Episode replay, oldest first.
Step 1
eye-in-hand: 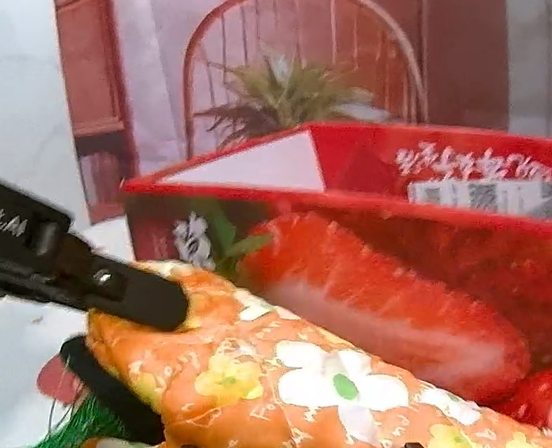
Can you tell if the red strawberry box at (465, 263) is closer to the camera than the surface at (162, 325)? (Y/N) N
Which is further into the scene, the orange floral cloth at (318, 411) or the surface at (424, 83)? The surface at (424, 83).
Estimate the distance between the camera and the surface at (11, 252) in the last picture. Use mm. I'd estimate 118 millimetres.
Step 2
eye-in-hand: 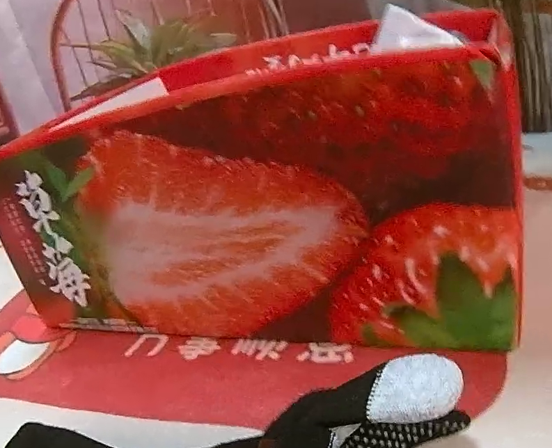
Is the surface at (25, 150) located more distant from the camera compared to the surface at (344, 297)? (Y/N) Y
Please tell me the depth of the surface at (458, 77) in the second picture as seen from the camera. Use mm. About 163 millimetres from the camera.
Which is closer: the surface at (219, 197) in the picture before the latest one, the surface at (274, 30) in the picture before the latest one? The surface at (219, 197) in the picture before the latest one, it seems.
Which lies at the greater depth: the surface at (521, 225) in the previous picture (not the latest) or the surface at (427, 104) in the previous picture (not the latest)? The surface at (427, 104) in the previous picture (not the latest) is more distant.
